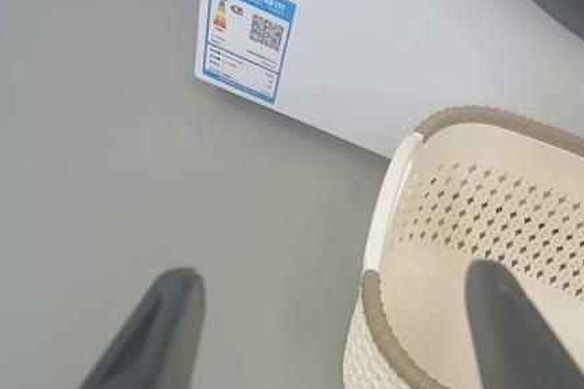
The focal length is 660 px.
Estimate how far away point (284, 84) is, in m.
0.504
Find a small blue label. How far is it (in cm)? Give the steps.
Pixel: (249, 14)
Opposite edges: (206, 27), (287, 46)
Size in pixels = sqrt((287 - 206)**2 + (46 - 27)**2) = 83 px
Physical size ~ 6.3 cm
Depth = focal length * physical size / size in pixels = 660 * 6.3 / 83 = 50.1 cm
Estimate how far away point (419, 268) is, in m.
0.494
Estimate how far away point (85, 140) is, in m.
0.485
